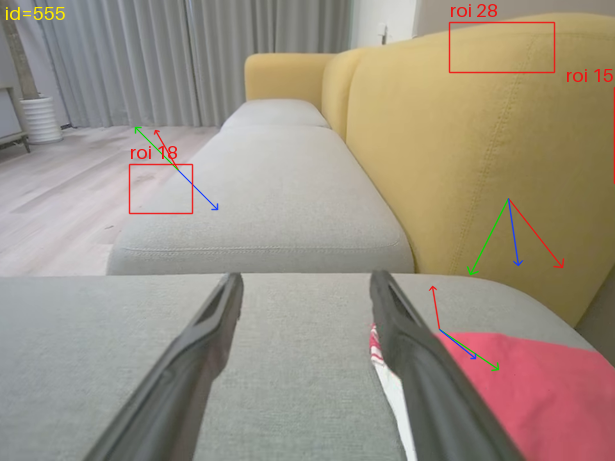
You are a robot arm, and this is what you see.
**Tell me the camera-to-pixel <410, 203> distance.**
approx. 63.7 centimetres

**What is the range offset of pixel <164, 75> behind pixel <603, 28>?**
approx. 289.2 centimetres

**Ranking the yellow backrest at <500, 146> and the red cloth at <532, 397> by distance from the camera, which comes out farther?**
the yellow backrest

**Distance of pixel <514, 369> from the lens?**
approx. 23.7 centimetres

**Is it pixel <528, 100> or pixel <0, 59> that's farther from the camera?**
pixel <0, 59>

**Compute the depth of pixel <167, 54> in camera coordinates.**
approx. 321.0 centimetres

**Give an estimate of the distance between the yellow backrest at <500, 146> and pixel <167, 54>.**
approx. 362.0 centimetres

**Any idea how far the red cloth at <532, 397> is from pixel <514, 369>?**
approx. 2.5 centimetres

